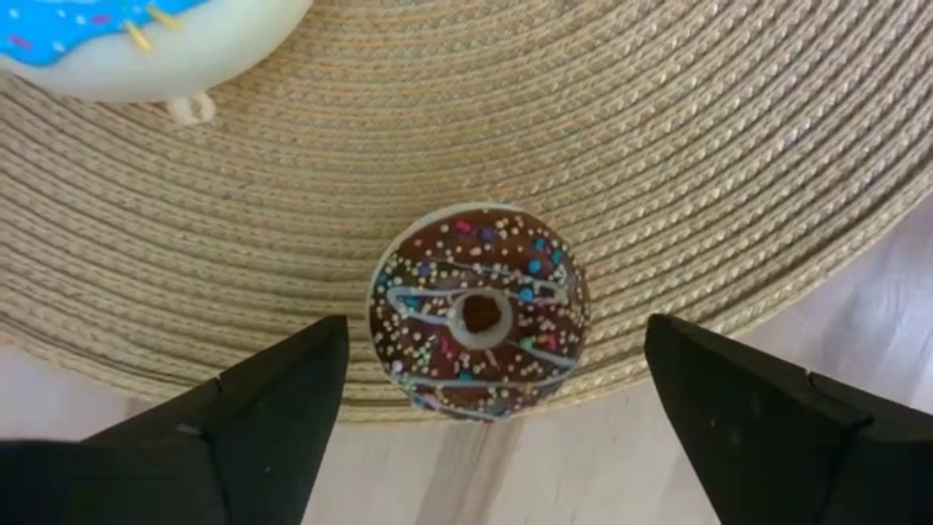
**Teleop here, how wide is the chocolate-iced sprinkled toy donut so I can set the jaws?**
4.5 cm wide.

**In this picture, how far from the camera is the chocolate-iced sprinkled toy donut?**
I'd estimate 9.7 cm.

